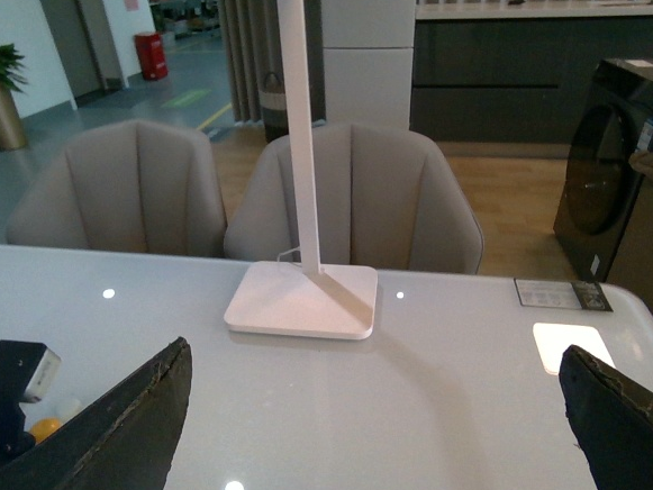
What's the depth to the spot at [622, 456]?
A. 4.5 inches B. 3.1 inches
B
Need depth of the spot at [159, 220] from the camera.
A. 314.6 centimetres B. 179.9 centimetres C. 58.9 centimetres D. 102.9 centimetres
D
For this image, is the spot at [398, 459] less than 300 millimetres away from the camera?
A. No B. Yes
A
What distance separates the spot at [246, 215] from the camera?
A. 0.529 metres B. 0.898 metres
B
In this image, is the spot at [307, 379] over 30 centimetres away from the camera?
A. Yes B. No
A
